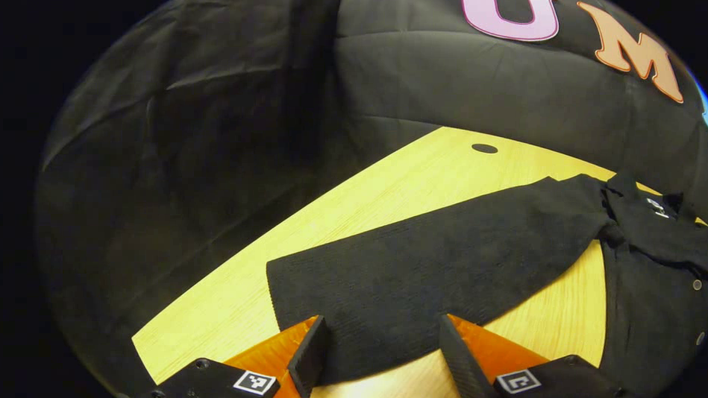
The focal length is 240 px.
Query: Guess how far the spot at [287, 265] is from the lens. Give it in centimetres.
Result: 19.0
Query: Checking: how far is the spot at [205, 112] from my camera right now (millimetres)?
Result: 364
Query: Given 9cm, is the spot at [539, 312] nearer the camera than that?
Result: nope
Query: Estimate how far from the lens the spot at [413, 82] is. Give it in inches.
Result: 22.8
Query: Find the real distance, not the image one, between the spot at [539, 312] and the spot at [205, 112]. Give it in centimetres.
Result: 57.0
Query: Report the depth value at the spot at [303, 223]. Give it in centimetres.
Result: 24.4
